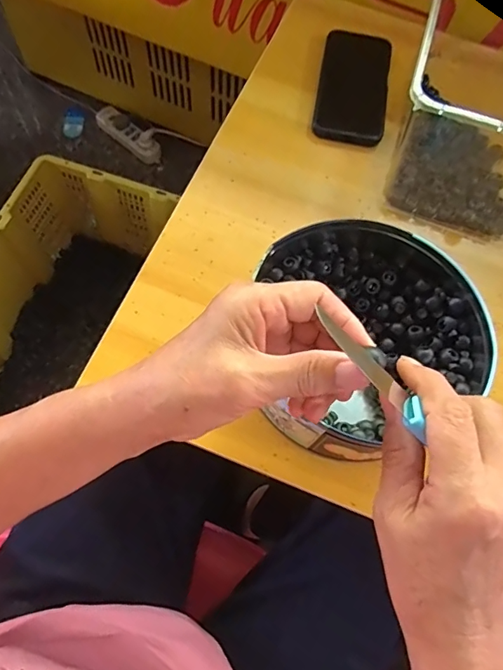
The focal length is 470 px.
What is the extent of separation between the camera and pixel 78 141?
1.166 meters

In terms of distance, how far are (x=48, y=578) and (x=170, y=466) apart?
145mm

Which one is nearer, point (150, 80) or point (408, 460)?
point (408, 460)

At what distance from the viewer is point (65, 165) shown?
33.05 inches

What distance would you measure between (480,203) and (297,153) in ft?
0.648

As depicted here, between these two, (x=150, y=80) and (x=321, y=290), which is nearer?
(x=321, y=290)

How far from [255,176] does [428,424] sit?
34.8 cm

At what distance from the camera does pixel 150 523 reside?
0.483 m

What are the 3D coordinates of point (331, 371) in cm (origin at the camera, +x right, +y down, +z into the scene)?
(4.0, 1.8, 23.4)

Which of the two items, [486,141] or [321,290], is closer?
[321,290]

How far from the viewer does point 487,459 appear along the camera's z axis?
8.75 inches

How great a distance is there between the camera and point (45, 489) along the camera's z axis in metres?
0.271

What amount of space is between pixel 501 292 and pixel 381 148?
20.1 cm

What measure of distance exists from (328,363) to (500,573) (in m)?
0.123

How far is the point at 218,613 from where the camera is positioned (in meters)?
0.496

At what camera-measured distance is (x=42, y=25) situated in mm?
1019

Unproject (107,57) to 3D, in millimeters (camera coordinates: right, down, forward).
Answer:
(-318, -611, 1035)

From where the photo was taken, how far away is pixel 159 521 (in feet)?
1.617

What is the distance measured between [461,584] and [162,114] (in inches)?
44.24

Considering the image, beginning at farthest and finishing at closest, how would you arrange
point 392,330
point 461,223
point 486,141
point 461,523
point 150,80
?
point 150,80, point 486,141, point 461,223, point 392,330, point 461,523

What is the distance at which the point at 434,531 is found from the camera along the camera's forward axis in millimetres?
215

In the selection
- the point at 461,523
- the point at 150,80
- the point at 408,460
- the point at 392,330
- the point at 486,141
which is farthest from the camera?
the point at 150,80

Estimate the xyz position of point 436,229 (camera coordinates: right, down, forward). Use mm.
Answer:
(192, -110, 489)
